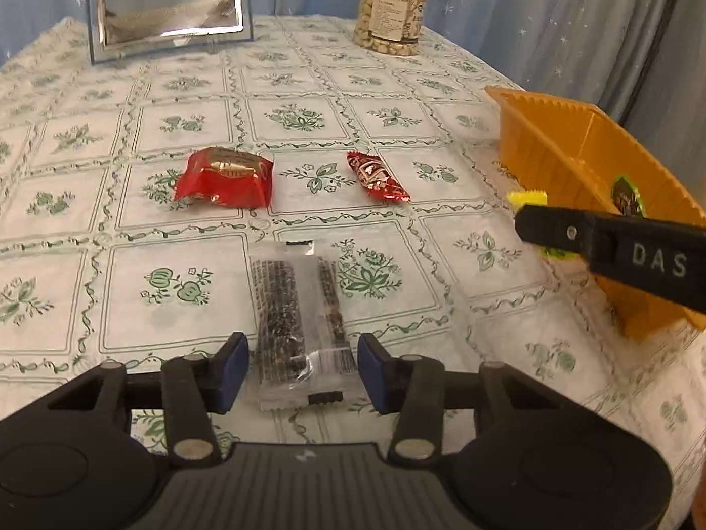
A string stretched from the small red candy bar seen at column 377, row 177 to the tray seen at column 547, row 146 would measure 138 mm.
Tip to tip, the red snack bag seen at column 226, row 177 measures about 59 mm.
